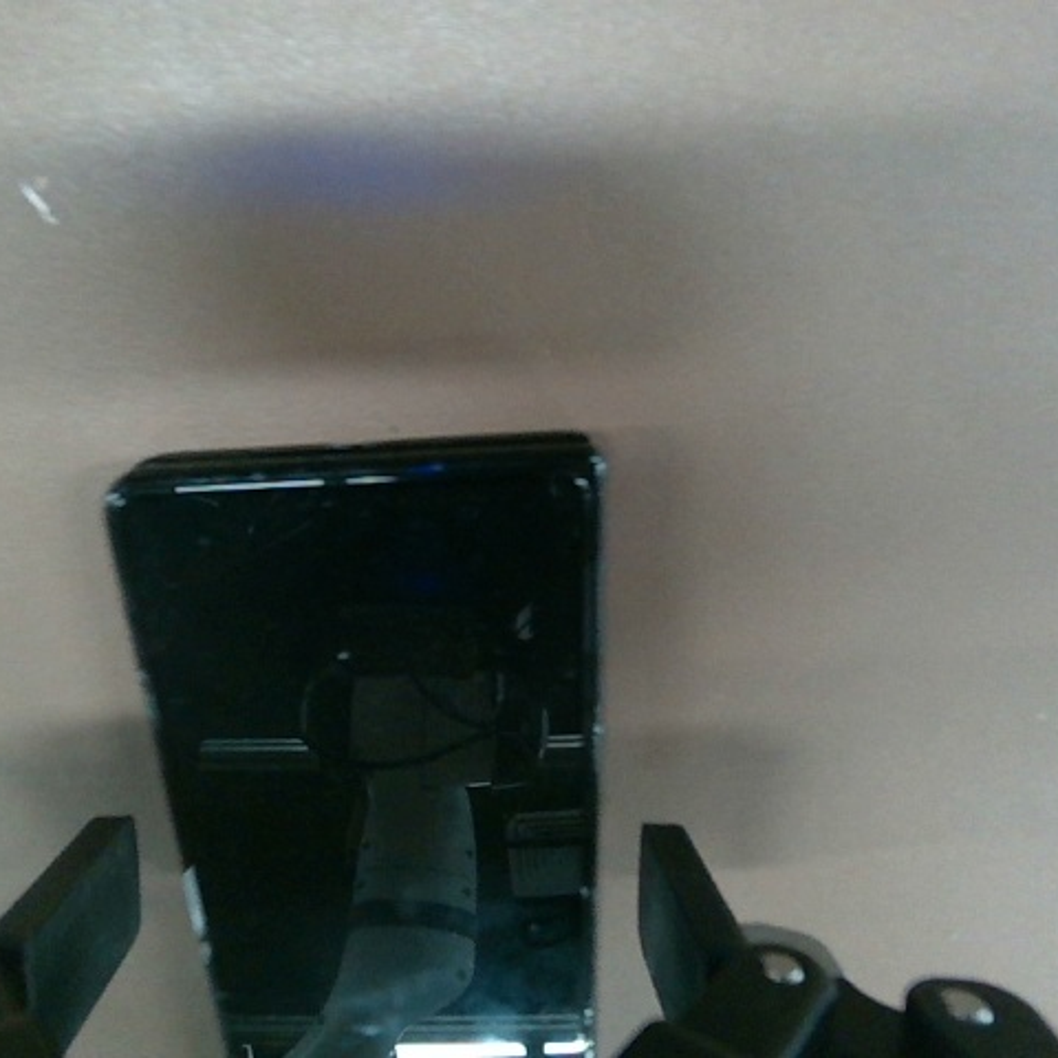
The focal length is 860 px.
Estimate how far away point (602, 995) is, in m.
0.176
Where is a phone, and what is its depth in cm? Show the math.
Position in the image: (366, 627)
Opposite edges: (157, 745), (596, 745)
Size in pixels = 596 - 157 = 439 px
Physical size ≈ 7.0 cm
Depth = focal length * physical size / size in pixels = 860 * 7.0 / 439 = 13.7 cm
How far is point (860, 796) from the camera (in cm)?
15.6
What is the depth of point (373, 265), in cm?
11.8
